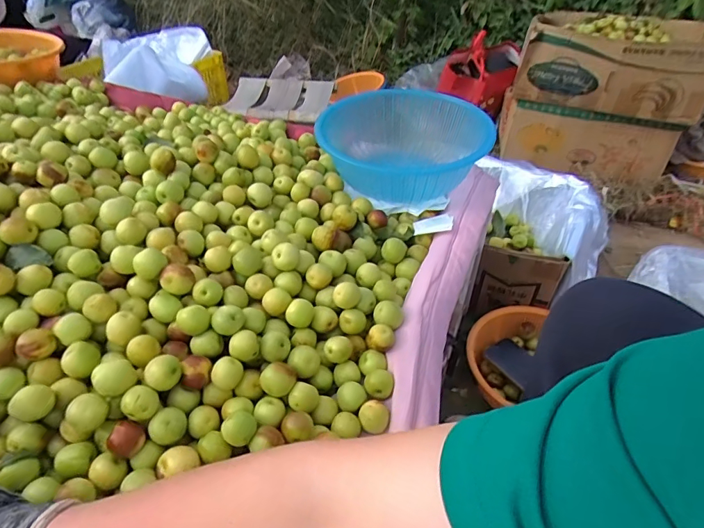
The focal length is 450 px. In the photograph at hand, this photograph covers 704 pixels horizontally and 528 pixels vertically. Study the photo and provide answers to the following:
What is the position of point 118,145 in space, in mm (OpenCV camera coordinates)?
(-367, -186, 708)

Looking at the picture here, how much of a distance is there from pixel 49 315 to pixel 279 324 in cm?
24.0

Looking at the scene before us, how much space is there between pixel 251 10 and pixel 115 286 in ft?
7.014

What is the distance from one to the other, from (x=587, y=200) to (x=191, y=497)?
1052mm

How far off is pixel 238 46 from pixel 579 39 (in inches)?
73.04

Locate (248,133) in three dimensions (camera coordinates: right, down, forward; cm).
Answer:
(-19.8, -24.9, 86.0)

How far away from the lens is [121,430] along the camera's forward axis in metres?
0.412

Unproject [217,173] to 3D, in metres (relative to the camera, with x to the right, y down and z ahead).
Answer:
(-0.207, -0.140, 0.694)

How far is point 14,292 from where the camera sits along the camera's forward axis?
0.485 meters

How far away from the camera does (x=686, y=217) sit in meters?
1.373

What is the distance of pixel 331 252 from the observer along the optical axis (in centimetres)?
58.8

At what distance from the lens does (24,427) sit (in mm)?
419

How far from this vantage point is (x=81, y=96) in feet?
3.099

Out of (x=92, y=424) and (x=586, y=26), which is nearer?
(x=92, y=424)

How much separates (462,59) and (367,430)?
1.725 metres

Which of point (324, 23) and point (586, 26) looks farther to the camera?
point (324, 23)

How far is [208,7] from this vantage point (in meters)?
2.266

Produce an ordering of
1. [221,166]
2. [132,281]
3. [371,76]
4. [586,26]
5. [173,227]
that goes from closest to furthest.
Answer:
[132,281] → [173,227] → [221,166] → [586,26] → [371,76]

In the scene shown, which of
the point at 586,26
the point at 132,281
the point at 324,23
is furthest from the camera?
the point at 324,23

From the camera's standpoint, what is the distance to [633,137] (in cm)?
145.8

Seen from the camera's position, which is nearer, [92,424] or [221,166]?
[92,424]

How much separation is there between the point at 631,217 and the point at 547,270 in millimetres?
672

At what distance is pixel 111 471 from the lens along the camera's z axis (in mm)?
405
